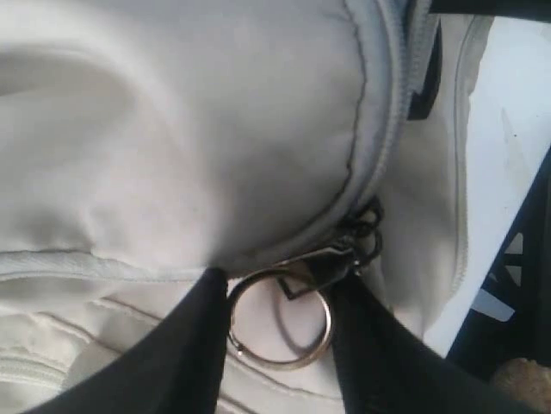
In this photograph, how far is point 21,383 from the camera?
0.155 metres

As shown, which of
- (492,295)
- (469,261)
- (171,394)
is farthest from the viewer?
(492,295)

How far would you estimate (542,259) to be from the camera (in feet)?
1.210

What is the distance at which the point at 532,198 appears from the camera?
13.79 inches

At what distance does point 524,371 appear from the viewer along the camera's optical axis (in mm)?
380

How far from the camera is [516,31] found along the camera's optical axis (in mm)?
356

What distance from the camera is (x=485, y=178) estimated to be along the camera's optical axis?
32.9 cm

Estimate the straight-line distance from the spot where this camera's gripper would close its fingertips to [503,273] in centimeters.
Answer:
38.6

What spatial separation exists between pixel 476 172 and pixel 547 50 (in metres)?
0.133

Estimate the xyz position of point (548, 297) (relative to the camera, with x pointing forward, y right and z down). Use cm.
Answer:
(37.8, 24.3, 9.6)

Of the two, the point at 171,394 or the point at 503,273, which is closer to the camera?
the point at 171,394

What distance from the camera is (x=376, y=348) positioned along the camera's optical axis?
77 mm

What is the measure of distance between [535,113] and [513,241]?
0.120 meters

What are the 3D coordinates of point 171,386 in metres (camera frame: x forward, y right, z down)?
(0.065, -0.016, 0.030)

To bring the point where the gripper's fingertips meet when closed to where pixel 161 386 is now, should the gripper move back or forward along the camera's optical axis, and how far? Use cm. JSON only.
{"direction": "back", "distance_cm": 5.6}

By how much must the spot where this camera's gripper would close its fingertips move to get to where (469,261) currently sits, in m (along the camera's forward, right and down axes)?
(0.196, 0.143, 0.023)

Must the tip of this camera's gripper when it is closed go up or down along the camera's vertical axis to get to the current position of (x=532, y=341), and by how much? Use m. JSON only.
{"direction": "down", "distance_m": 0.112}

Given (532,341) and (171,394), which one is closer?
(171,394)

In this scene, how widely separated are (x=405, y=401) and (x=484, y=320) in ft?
1.574

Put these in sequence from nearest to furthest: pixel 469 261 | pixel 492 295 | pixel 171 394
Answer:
pixel 171 394 < pixel 469 261 < pixel 492 295

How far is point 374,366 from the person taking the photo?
0.073 meters

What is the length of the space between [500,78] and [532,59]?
3.9cm

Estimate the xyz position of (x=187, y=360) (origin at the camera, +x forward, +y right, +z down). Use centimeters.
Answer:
(7.3, -1.5, 2.9)

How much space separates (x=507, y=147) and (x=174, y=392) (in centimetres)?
34.4

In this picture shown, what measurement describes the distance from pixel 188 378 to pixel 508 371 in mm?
414

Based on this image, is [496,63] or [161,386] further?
[496,63]

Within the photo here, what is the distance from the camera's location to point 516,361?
39.6 cm
